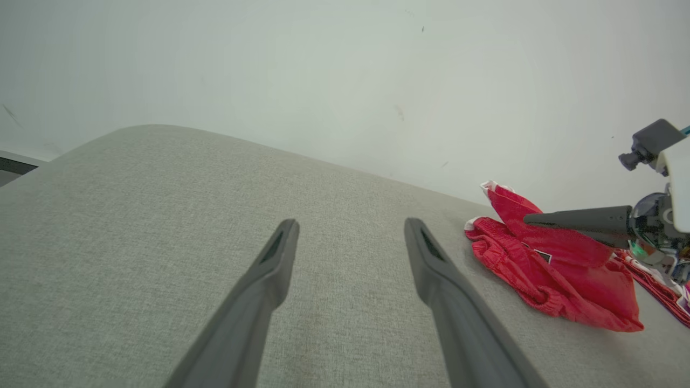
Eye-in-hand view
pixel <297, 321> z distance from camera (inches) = 7.3
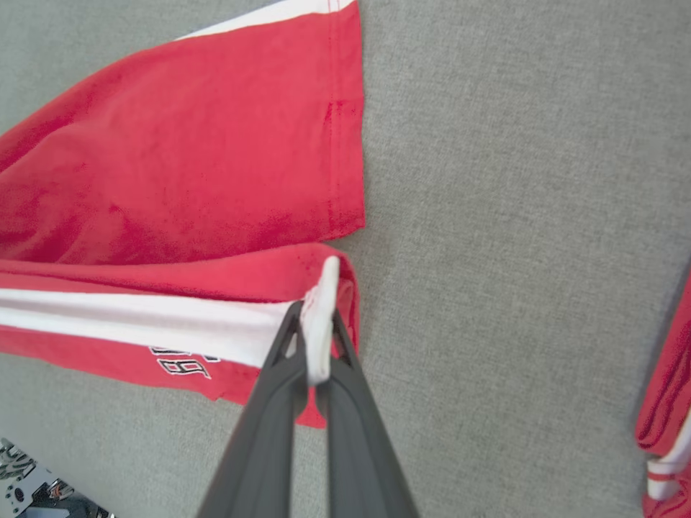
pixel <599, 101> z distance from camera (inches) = 7.1
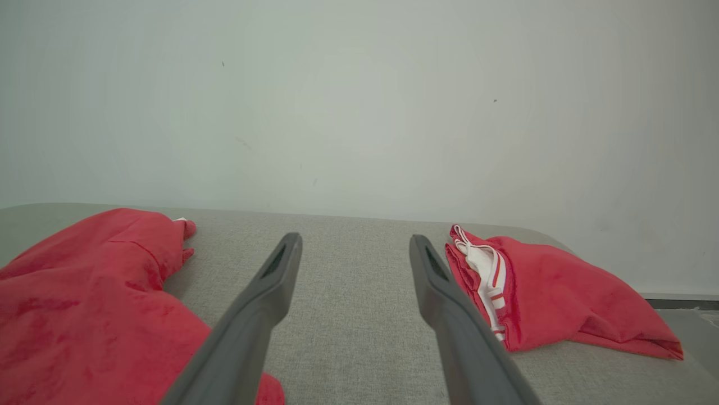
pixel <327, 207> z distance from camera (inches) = 26.9
